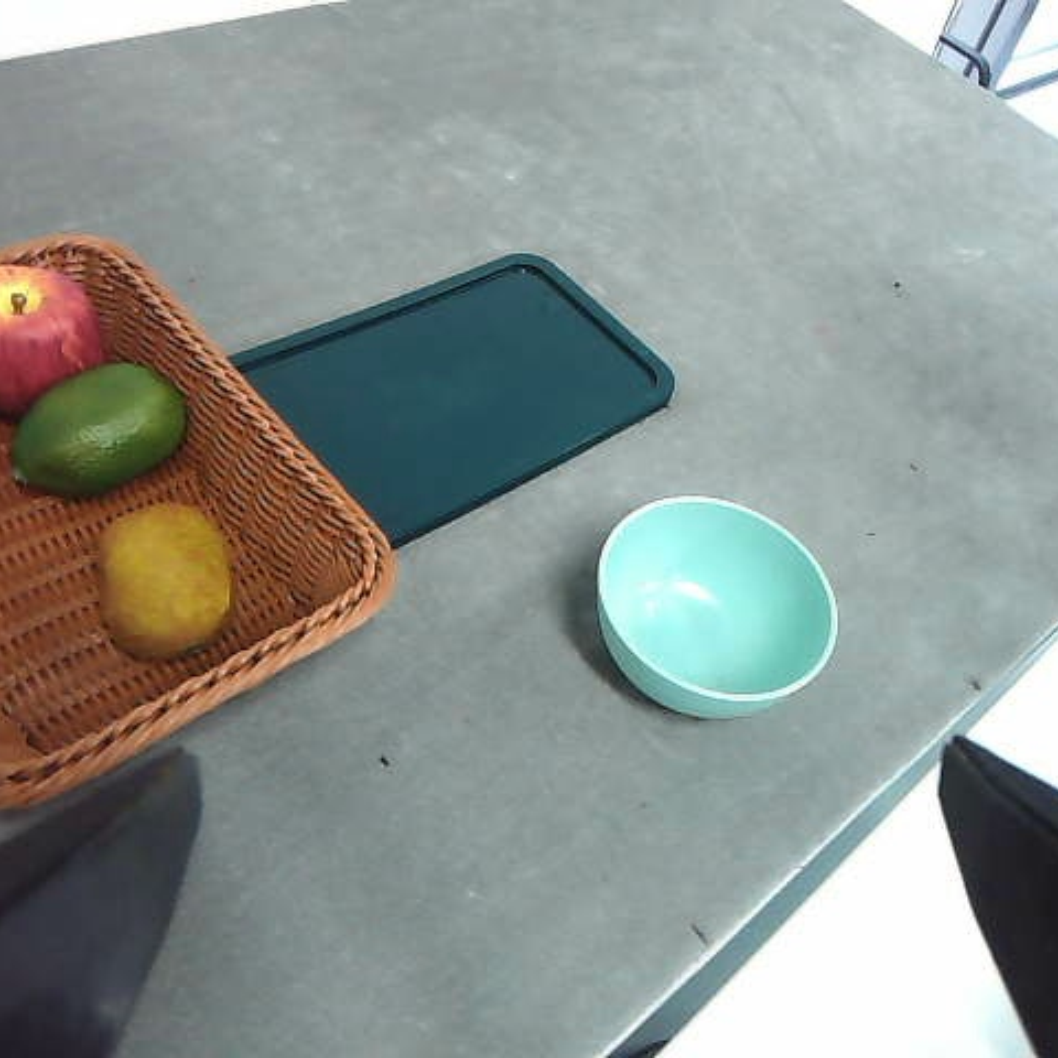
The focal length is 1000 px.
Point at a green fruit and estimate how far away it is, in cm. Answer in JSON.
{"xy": [104, 424], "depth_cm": 47.4}
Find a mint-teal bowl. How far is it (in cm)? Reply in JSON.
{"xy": [717, 607], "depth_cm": 52.8}
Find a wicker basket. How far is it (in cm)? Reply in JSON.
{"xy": [12, 695], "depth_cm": 43.3}
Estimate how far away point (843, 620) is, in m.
0.562
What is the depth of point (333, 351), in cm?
61.2
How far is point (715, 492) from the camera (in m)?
0.605
